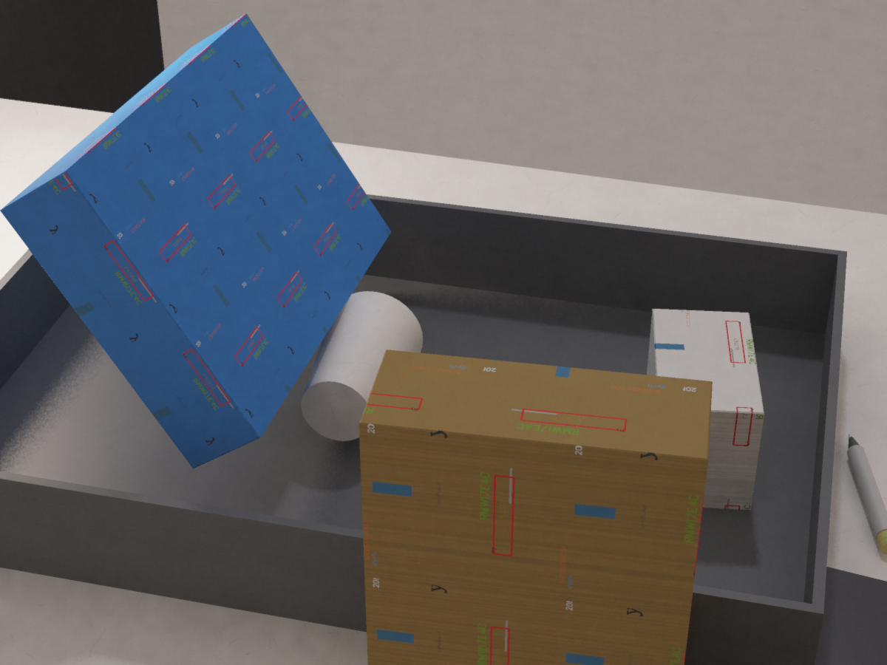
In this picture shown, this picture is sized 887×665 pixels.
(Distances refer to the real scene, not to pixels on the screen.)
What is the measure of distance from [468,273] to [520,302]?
0.05 metres

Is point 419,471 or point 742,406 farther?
point 742,406

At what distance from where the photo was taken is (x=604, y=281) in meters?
1.25

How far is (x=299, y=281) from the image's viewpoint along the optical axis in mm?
1091

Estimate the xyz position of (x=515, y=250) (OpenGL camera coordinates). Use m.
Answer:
(0.057, 0.065, -1.250)

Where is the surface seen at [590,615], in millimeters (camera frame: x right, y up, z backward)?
(74, -143, -797)

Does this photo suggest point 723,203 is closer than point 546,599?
No

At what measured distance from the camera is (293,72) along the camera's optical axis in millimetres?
3729

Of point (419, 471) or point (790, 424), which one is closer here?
point (419, 471)

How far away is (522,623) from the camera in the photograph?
808 millimetres

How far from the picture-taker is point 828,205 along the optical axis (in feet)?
10.46

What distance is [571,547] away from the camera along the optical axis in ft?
2.54

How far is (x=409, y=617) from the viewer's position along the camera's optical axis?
81.9cm

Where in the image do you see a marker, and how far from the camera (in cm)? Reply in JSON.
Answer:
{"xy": [868, 491], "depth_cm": 105.2}

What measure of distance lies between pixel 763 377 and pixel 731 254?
9.9 centimetres

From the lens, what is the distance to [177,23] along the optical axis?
397.5 cm

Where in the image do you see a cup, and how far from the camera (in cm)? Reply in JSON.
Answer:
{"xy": [355, 361], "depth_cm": 108.2}

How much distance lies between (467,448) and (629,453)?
0.08 meters

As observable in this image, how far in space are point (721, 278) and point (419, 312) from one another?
0.24 meters
